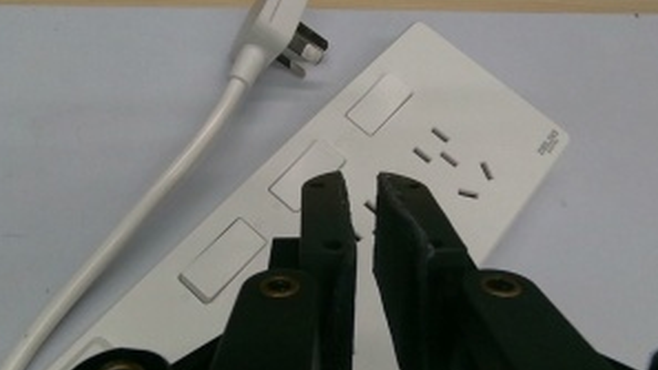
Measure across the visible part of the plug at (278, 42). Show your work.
Actual size ≈ 3.9 cm
Opposite edges: (248, 83), (304, 9)
Apparent size = √((304 − 248)² + (83 − 9)²) = 93 px
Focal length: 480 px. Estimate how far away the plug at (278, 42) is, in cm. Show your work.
Distance from the camera = focal length × actual size / apparent size = 480 × 3.9 / 93 = 20.1 cm
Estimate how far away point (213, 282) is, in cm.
16.0
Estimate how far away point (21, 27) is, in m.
0.21
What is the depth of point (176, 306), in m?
0.16
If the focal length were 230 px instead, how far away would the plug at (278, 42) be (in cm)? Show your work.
Distance from the camera = focal length × actual size / apparent size = 230 × 3.9 / 93 = 9.6 cm
